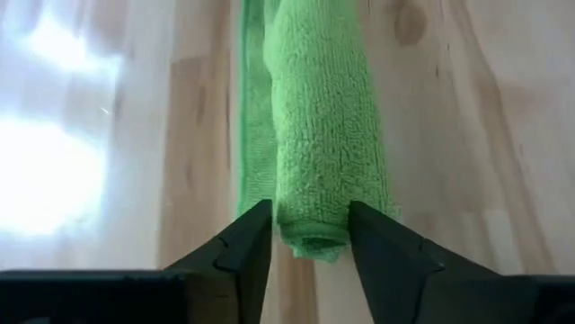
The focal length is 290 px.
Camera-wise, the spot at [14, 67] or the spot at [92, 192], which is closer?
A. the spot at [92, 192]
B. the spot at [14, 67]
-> A
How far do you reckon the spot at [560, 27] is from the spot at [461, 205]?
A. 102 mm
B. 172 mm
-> A
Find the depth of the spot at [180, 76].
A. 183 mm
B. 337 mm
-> A
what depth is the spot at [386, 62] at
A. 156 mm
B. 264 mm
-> A
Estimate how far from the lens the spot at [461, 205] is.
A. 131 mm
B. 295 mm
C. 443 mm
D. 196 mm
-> A
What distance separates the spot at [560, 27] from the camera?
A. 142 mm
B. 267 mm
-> A
